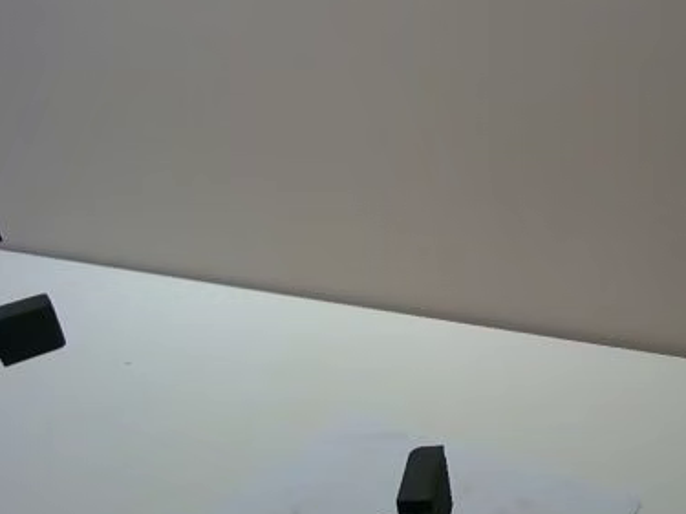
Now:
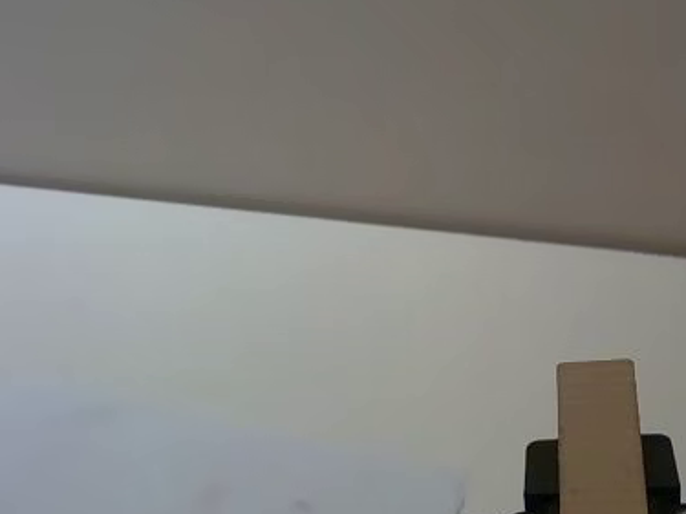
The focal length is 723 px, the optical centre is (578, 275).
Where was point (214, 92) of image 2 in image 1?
[481, 241]
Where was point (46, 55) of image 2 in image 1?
[381, 216]
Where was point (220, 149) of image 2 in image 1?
[477, 281]
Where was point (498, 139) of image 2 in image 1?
[675, 278]
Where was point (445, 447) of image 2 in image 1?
[626, 481]
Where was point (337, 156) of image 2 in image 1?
[557, 288]
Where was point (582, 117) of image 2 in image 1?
out of view
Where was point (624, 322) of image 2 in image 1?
out of view
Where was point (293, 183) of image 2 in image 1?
[523, 308]
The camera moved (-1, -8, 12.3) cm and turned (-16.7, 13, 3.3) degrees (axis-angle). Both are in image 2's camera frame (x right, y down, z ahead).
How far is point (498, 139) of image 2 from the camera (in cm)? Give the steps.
Match in image 1: (675, 278)
Lens distortion: small
With the camera's turn undone = (675, 278) rotated by (16.7, -13, -3.3) degrees = (503, 60)
Shift in y = 60 - 139 = -79 px
Pixels from centre = 60 - 275 = -215 px
Depth = (focal length · move down - pixels from centre · move ahead) / shift = (723 · (-8) - (-215) · 12.3) / (-79) = (-5784 - (-2644.5)) / (-79) = -3139.5 / (-79) = 39.7 cm
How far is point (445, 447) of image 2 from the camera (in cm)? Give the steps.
Match in image 1: (626, 481)
Lens distortion: small
With the camera's turn undone = (626, 481) rotated by (16.7, -13, -3.3) degrees = (467, 267)
Shift in y = 267 - 447 = -180 px
Pixels from centre = 267 - 275 = -8 px
Depth = (focal length · move down - pixels from centre · move ahead) / shift = (723 · (-8) - (-8) · 12.3) / (-180) = (-5784 - (-98.4)) / (-180) = -5685.6 / (-180) = 31.6 cm
